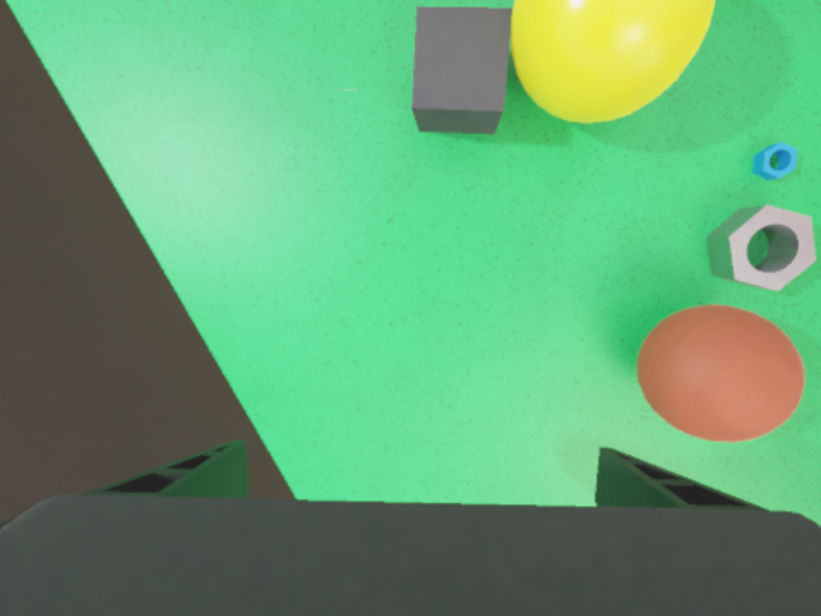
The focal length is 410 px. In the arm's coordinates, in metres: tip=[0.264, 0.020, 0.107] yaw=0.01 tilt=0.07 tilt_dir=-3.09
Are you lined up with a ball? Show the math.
Ball: pixel (720, 373)
Where the gripper would land: (436, 354)
Gap right in the image ≈ 0.105 m
Gap up in the image ≈ 0.012 m, ignoring height (the point only appears below the landing spot because of the viewpoint)
Image right, in the arm's axes = (cos(yaw), sin(yaw)) = (cos(0.01), sin(0.01)) = (1.000, 0.010)
Image up, in the arm's axes = (-sin(yaw), cos(yaw)) = (-0.010, 1.000)
Move = gap right * image right + gap up * image up = 0.105 * (1.000, 0.010) + 0.012 * (-0.010, 1.000) = (0.105, 0.013) m
Goal = tip + move = (0.264, 0.020) + (0.105, 0.013) = (0.369, 0.033) m
Distance to move = sqrt(0.105^2 + 0.013^2) = 0.106 m
Lined up (within 0.02 m)? 0.106 >= 0.02, so no
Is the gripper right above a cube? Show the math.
Cube: pixel (460, 67)
Where the gripper would land: (436, 354)
Gap right in the image ≈ 0.008 m
Gap up in the image ≈ 0.122 m
Image right, in the arm's axes = (cos(yaw), sin(yaw)) = (cos(0.01), sin(0.01)) = (1.000, 0.010)
Image up, in the arm's axes = (-sin(yaw), cos(yaw)) = (-0.010, 1.000)
Move = gap right * image right + gap up * image up = 0.008 * (1.000, 0.010) + 0.122 * (-0.010, 1.000) = (0.007, 0.122) m
Goal = tip + move = (0.264, 0.020) + (0.007, 0.122) = (0.271, 0.142) m
Distance to move = sqrt(0.007^2 + 0.122^2) = 0.122 m
Lined up (within 0.02 m)? 0.122 >= 0.02, so no
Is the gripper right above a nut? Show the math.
Nut: pixel (779, 254)
Where the gripper would land: (436, 354)
Gap right in the image ≈ 0.152 m
Gap up in the image ≈ 0.053 m
Image right, in the arm's axes = (cos(yaw), sin(yaw)) = (cos(0.01), sin(0.01)) = (1.000, 0.010)
Image up, in the arm's axes = (-sin(yaw), cos(yaw)) = (-0.010, 1.000)
Move = gap right * image right + gap up * image up = 0.152 * (1.000, 0.010) + 0.053 * (-0.010, 1.000) = (0.151, 0.055) m
Goal = tip + move = (0.264, 0.020) + (0.151, 0.055) = (0.415, 0.075) m
Distance to move = sqrt(0.151^2 + 0.055^2) = 0.161 m
Lined up (within 0.02 m)? 0.161 >= 0.02, so no
